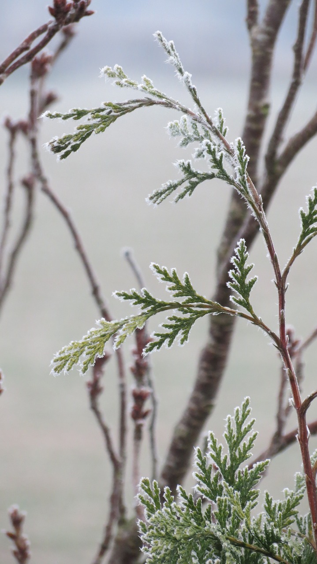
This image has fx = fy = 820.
what is distance of the reddish brown twig located at <143, 387> to the camera
Answer in mm. Answer in a sentence.
The reddish brown twig located at <143, 387> sits 495 mm from the camera.

How far from the camera would you say the slender vertical branch located at <98, 298> is (mm)? Answer in a sentence.
The range from the camera to the slender vertical branch located at <98, 298> is 522 mm.

Pixel <74, 11> and pixel <192, 409>: which of them is farther from the lens? Answer in a sentence.
Between pixel <192, 409> and pixel <74, 11>, the one that lies farther from the camera is pixel <192, 409>.

How far off is pixel <87, 129> from whoever took this picture (mm)? Answer in a sentence.
From where the picture was taken, pixel <87, 129> is about 311 mm away.

How far off is pixel <92, 349> from whoever took this picture (mm)? Answer in a sentence.
From the viewpoint of this photo, pixel <92, 349> is 306 mm away.

How far do you reckon pixel <192, 409> is from the reddish brown twig located at <143, 387> (mm)? Answer in a sentence.
A straight line from pixel <192, 409> to the reddish brown twig located at <143, 387> would be 42 mm long.

